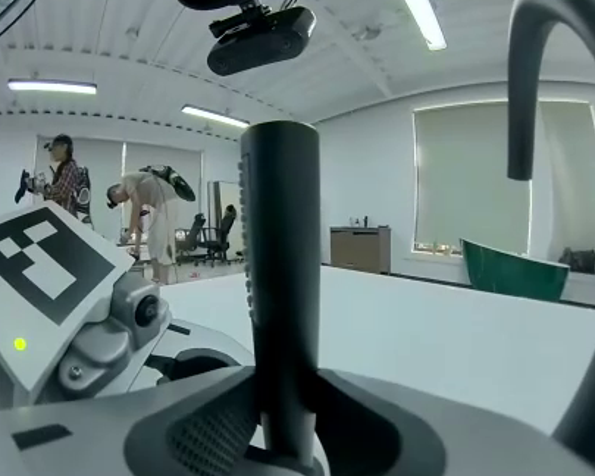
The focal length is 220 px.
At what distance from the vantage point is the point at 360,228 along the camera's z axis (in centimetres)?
320.6

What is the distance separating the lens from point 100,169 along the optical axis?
346.7 centimetres

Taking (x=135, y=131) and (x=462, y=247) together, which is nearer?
(x=462, y=247)

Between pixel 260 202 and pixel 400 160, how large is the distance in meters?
3.83

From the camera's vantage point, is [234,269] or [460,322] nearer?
[460,322]

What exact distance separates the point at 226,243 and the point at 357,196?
104.09 inches

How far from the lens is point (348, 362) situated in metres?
0.30

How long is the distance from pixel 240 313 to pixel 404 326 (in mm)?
356

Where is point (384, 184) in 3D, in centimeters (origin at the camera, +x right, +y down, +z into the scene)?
(142.7, -89.2, 348.8)

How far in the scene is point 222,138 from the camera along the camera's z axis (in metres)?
5.10

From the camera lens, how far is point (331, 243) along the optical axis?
354.2 centimetres

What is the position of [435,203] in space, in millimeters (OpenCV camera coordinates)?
(2097, -548, 3063)

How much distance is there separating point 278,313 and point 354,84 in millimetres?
4017

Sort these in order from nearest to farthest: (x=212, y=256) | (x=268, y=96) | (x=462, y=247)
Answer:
(x=462, y=247), (x=268, y=96), (x=212, y=256)

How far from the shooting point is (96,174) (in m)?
3.41

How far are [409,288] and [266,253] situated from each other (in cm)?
69.9

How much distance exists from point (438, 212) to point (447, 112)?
1.55m

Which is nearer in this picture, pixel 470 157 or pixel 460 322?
pixel 460 322

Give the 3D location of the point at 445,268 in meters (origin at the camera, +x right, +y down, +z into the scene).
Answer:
(2.180, 0.408, 2.884)

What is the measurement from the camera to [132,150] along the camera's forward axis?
12.783 ft

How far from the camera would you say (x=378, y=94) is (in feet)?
10.27

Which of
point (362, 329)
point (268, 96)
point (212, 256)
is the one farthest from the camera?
point (212, 256)

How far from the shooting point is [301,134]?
0.08m
